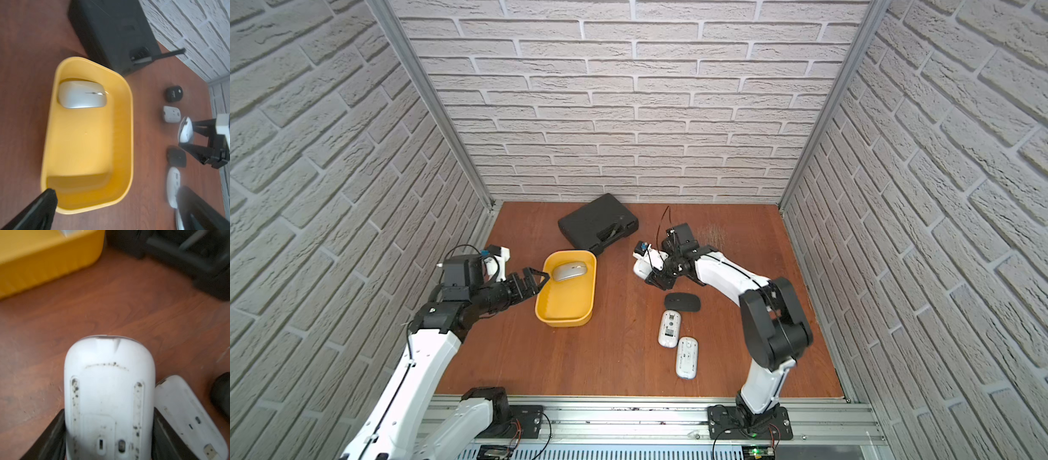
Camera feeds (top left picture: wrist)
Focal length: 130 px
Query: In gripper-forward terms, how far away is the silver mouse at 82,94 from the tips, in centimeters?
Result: 19.6 centimetres.
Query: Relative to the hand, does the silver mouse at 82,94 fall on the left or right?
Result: Left.
